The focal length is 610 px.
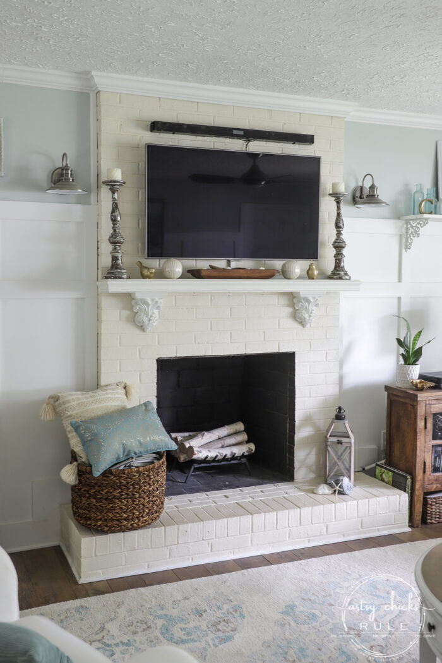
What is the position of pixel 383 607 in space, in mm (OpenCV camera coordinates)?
(697, 1185, 2619)

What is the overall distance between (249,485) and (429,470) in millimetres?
1060

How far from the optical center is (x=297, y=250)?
359 cm

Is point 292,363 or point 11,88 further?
point 292,363

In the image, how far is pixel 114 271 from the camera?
311 cm

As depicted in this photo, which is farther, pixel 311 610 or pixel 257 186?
pixel 257 186

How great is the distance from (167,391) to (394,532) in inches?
61.9

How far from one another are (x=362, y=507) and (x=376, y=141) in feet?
7.51

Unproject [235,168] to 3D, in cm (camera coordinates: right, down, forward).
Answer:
(8, -91, 341)

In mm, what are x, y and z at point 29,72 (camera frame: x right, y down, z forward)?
(-956, -1293, 3047)

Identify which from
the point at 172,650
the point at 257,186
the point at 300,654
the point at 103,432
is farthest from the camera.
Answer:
the point at 257,186

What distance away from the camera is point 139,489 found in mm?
2850

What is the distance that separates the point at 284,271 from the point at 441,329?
1420 millimetres

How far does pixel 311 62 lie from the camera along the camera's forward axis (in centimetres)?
294

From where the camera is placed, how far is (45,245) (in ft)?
10.5

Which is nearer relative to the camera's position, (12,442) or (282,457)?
(12,442)

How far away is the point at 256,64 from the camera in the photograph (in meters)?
2.97

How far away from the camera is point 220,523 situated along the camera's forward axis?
307cm

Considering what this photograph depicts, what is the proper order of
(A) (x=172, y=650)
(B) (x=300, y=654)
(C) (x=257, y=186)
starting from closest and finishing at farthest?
(A) (x=172, y=650)
(B) (x=300, y=654)
(C) (x=257, y=186)

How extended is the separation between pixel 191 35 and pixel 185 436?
228 cm

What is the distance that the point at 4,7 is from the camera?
2316mm

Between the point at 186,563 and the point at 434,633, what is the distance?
1.48m

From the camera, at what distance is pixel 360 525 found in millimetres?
3383
